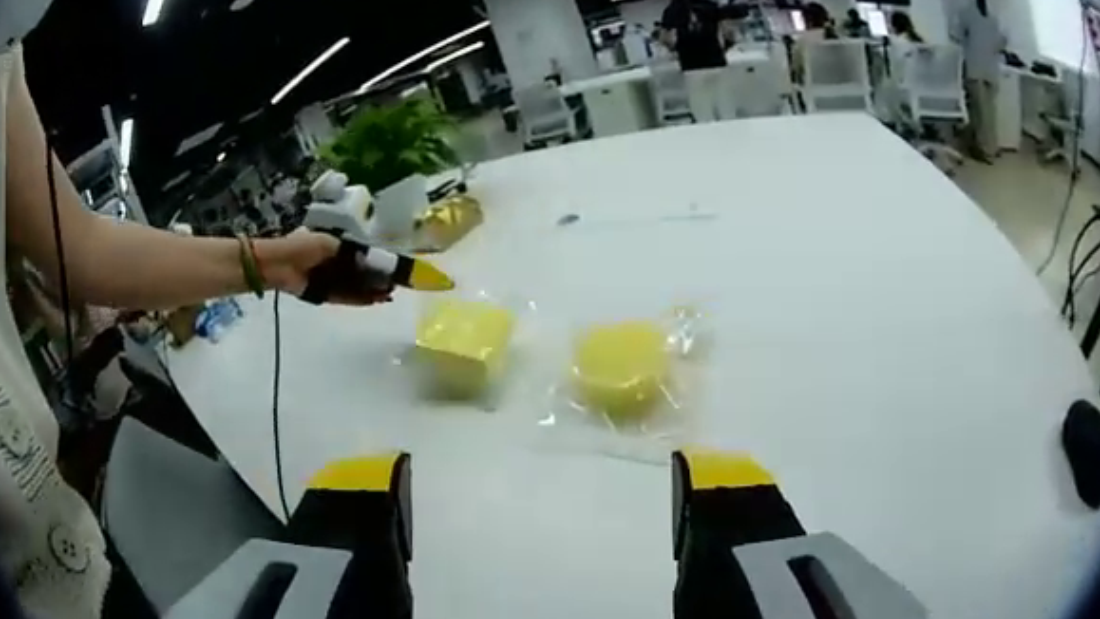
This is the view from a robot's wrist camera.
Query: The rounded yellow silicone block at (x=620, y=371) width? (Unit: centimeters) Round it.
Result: 8 cm.
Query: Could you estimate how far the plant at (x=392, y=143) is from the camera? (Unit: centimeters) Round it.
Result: 82 cm.
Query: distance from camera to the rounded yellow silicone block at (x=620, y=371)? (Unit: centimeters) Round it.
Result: 30 cm.
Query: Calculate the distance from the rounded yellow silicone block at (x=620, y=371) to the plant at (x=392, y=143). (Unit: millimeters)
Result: 750 mm.
